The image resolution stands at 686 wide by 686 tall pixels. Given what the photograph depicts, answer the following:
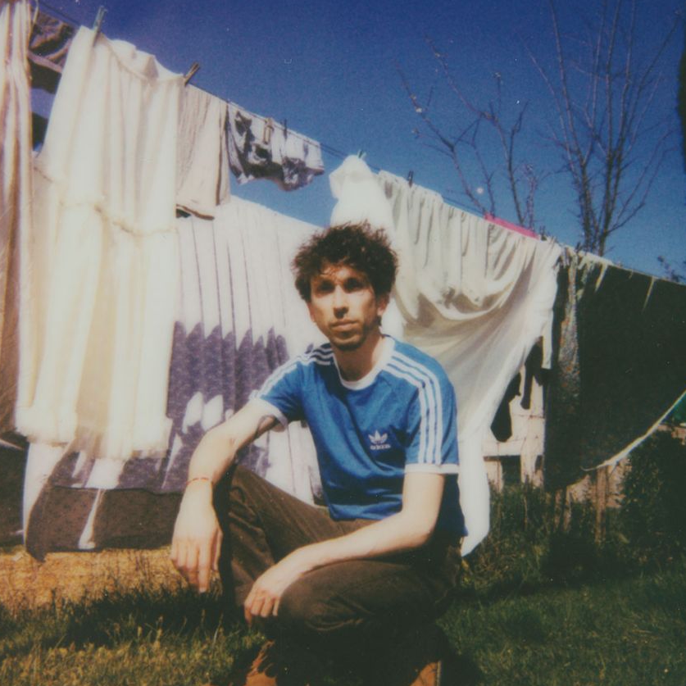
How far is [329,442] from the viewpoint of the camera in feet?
6.65

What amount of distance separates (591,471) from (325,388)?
9.94 ft

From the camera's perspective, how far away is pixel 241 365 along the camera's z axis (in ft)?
9.63

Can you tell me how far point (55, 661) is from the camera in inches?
82.4

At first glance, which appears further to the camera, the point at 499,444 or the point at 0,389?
the point at 499,444

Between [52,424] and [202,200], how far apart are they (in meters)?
1.11

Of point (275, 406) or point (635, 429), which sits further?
point (635, 429)

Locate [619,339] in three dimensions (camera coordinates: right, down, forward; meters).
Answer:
(2.00, -0.02, 4.56)

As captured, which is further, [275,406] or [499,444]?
[499,444]

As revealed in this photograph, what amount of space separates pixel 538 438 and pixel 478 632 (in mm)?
4198

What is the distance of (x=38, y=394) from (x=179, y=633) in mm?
1064

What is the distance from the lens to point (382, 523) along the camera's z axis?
67.3 inches

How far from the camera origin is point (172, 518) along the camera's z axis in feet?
8.92

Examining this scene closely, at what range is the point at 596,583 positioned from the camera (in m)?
3.83

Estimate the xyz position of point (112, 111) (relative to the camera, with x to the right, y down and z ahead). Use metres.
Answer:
(-0.89, -0.89, 2.46)

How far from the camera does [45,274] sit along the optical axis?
2264 mm

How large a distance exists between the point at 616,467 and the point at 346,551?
4.54m

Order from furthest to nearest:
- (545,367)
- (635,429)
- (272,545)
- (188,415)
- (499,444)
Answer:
(499,444) > (635,429) > (545,367) > (188,415) > (272,545)

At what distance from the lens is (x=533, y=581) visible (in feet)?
12.2

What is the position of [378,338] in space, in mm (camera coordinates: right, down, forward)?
(117, -13, 2093)

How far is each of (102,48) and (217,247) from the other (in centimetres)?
92

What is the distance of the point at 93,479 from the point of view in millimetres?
2350

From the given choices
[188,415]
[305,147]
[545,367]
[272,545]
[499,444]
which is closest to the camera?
[272,545]
